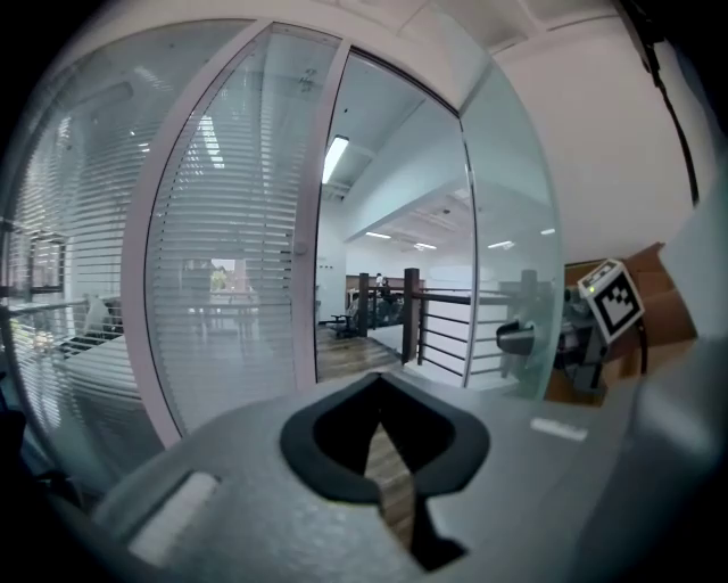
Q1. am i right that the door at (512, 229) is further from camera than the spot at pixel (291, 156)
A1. Yes

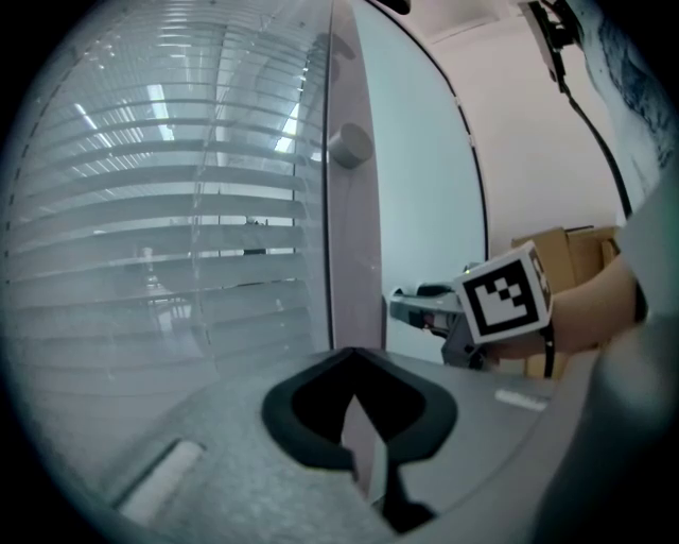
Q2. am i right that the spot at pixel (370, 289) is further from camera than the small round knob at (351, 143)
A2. Yes

